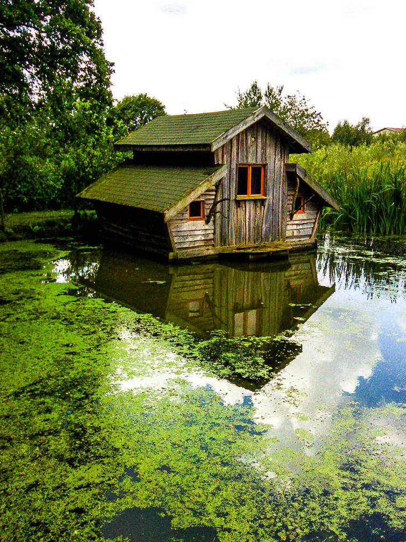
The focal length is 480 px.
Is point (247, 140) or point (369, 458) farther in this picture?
point (247, 140)

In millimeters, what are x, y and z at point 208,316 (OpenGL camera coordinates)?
(90, -750, -8060)

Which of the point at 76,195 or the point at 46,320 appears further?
the point at 76,195

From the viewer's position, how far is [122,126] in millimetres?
17175

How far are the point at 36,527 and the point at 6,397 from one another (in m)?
2.13

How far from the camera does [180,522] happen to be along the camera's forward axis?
3.44 m

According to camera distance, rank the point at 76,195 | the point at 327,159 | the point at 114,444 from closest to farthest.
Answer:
the point at 114,444 → the point at 76,195 → the point at 327,159

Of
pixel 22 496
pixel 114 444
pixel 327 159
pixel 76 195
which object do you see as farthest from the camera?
pixel 327 159

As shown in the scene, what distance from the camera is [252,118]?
12.2 metres

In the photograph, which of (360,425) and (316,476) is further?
(360,425)

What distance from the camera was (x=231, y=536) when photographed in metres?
3.32

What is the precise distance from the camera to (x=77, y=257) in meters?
12.7

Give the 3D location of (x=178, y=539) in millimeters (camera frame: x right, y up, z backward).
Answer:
(-170, -1834, -3298)

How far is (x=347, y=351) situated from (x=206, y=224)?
626 cm

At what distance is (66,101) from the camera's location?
59.8ft

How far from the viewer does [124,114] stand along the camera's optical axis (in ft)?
137

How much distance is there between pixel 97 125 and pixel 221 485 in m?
15.2

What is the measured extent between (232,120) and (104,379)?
876 centimetres

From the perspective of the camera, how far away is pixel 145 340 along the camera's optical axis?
22.6 ft

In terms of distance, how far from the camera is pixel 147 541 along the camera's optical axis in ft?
10.8

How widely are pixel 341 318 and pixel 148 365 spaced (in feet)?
12.0

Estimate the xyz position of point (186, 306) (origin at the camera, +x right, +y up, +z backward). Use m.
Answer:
(-0.30, -0.63, -8.48)

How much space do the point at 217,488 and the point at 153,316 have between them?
4354 mm
